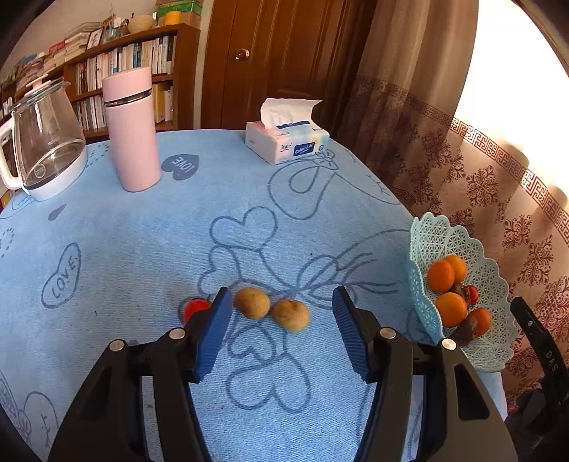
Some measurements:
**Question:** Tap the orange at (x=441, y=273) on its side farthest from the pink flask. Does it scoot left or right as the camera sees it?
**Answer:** Left.

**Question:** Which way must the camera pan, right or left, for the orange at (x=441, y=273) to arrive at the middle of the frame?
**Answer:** Right.

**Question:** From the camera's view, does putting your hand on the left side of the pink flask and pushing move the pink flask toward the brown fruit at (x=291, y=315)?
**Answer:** Yes.

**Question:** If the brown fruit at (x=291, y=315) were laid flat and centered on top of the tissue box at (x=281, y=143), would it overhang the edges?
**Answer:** No.

